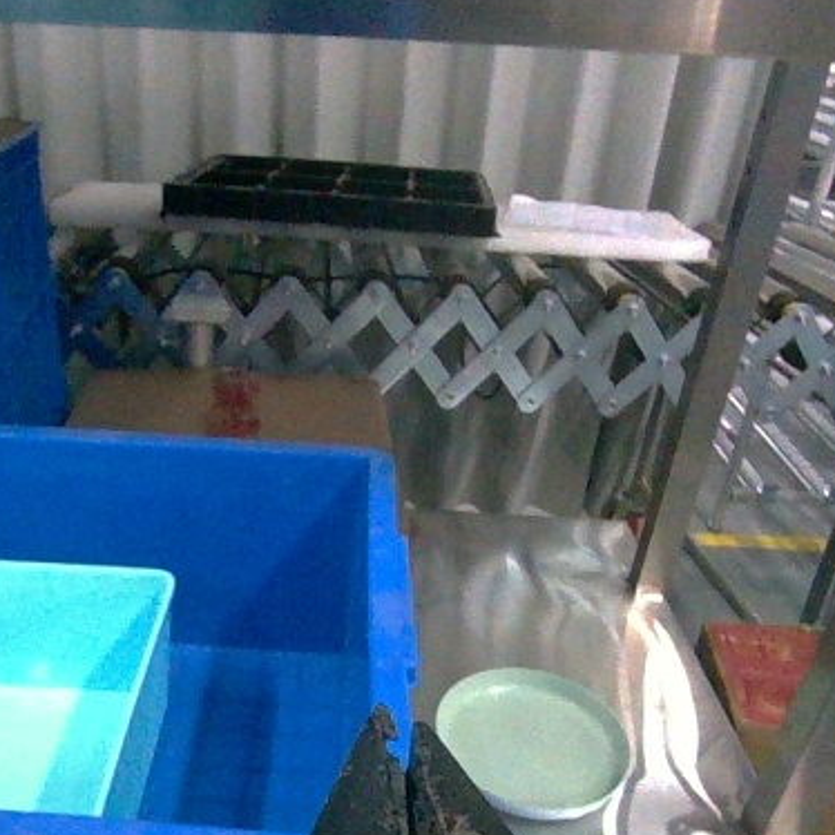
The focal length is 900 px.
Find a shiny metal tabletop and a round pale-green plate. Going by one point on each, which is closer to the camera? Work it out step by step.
Shiny metal tabletop: pixel (563, 597), depth ≈ 108.7 cm
Round pale-green plate: pixel (536, 742), depth ≈ 86.9 cm
Depths: 86.9 < 108.7
Answer: round pale-green plate
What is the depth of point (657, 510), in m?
1.019
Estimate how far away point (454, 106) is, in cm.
161.7
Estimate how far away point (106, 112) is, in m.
1.648
